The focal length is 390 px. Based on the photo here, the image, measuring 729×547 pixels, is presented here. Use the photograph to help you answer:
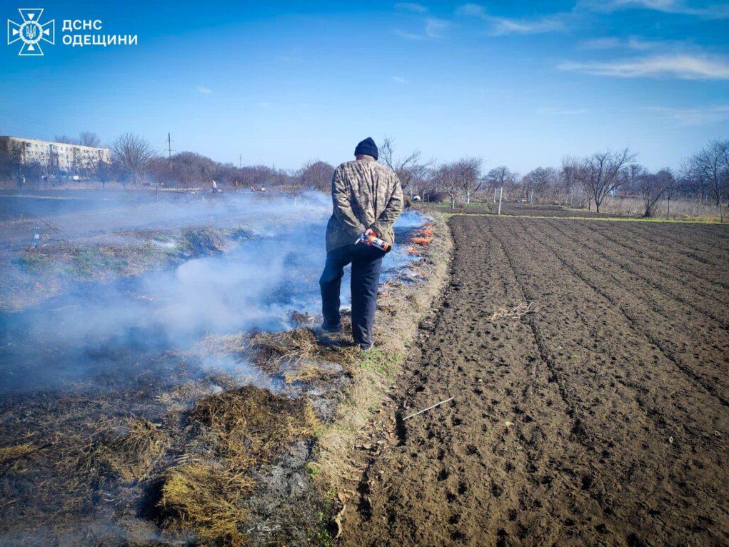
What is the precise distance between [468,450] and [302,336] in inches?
84.0

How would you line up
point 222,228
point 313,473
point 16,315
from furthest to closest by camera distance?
point 222,228 > point 16,315 > point 313,473

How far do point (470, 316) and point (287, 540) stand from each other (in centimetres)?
466

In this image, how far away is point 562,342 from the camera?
515 centimetres

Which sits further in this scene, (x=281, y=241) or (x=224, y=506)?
(x=281, y=241)

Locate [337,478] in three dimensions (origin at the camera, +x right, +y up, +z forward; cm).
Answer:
(-18, -137, 261)

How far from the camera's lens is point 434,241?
556 inches

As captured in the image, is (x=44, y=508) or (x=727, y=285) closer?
(x=44, y=508)

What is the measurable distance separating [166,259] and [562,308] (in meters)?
8.35

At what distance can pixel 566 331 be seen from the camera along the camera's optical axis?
18.2 feet

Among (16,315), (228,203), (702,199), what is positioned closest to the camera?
(16,315)

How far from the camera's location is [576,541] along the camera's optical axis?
222 cm

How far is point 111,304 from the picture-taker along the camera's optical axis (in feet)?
18.3

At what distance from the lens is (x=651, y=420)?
3.40 meters

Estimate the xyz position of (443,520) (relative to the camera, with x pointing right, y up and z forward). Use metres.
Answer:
(0.48, -1.48, 2.34)

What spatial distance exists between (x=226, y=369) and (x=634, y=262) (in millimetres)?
12051

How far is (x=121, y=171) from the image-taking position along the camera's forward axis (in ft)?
113

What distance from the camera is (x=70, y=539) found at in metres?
1.87

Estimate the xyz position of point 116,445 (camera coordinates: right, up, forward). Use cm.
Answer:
(-159, -111, 250)

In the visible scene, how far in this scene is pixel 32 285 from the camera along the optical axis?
6261 mm

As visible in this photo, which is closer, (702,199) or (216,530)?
(216,530)

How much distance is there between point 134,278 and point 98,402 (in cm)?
492

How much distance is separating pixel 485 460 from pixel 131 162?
3895 cm
